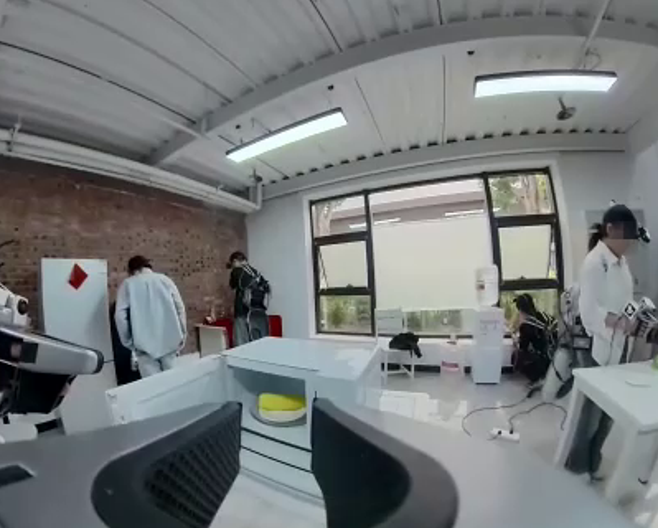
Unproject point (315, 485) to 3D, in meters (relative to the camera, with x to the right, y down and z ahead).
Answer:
(-0.010, 0.523, 0.464)

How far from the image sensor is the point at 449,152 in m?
3.07

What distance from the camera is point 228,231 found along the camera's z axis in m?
3.88

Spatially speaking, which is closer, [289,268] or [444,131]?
[444,131]

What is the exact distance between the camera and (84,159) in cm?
156.1

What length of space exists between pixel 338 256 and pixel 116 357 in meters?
3.34

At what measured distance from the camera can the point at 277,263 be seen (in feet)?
13.14

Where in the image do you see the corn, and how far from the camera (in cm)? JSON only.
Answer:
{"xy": [279, 400], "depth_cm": 73.7}

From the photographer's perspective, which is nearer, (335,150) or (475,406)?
(475,406)

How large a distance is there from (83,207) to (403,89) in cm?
333.7

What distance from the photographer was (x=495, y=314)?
2.58m

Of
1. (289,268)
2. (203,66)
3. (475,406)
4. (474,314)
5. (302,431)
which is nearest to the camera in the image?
(302,431)

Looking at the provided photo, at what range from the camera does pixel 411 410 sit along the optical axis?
2.655ft

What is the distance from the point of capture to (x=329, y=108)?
2.30 meters

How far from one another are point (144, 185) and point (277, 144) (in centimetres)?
180.4

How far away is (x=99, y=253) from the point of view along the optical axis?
1919 mm

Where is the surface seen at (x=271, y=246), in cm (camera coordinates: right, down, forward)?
(-95.4, -29.7, 405.9)

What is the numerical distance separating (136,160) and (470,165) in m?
4.31
